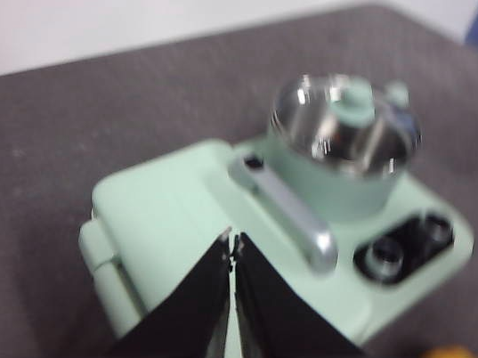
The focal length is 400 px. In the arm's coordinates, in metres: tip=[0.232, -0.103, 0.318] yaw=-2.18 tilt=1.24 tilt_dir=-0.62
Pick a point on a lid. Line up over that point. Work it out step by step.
Lid: at (347, 116)
Spot straight below the gripper: (235, 247)
Gap right in the image ≈ 0.122 m
Gap up in the image ≈ 0.271 m
Image right, in the arm's axes = (cos(yaw), sin(yaw)) = (cos(-2.18), sin(-2.18)) = (-0.572, -0.820)
Image up, in the arm's axes = (-sin(yaw), cos(yaw)) = (0.820, -0.572)
Move = gap right × image right + gap up × image up = 0.122 × (-0.572, -0.820) + 0.271 × (0.820, -0.572) = (0.152, -0.255) m
Goal = tip + move = (0.232, -0.103) + (0.152, -0.255) = (0.384, -0.358) m
Distance to move = √(0.152² + (-0.255)²) = 0.297 m
Already lined up (within 0.02 m)? 0.297 ≥ 0.02, so no
